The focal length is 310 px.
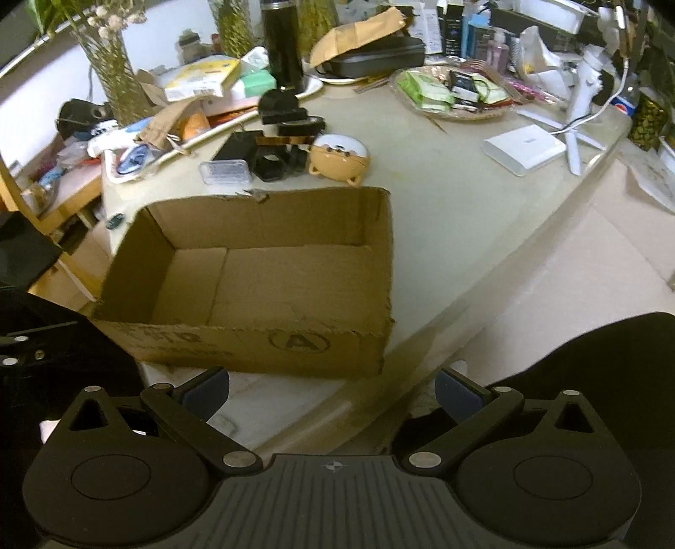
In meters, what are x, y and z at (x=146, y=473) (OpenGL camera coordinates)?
(-0.036, -0.035, -0.045)

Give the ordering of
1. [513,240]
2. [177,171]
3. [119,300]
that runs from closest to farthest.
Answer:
[119,300] < [513,240] < [177,171]

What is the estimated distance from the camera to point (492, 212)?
33.3cm

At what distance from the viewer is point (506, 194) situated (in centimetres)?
34.8

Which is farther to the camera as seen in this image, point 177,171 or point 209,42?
point 209,42

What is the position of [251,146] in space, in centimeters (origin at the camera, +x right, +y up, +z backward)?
(-11.0, 19.3, -37.7)

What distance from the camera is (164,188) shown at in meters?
0.399

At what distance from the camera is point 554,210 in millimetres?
334

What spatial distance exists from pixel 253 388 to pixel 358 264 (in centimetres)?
14.3

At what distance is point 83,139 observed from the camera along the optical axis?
1.843 feet

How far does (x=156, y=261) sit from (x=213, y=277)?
0.215ft

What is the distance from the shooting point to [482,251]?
1.002 feet

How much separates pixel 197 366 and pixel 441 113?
0.493 m

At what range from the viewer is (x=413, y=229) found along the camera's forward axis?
32.4 centimetres

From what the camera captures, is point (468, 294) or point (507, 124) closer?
point (468, 294)

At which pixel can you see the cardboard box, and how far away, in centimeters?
(262,270), 29.4 centimeters

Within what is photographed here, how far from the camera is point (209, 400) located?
10.6cm

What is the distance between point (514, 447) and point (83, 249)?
98.9 cm
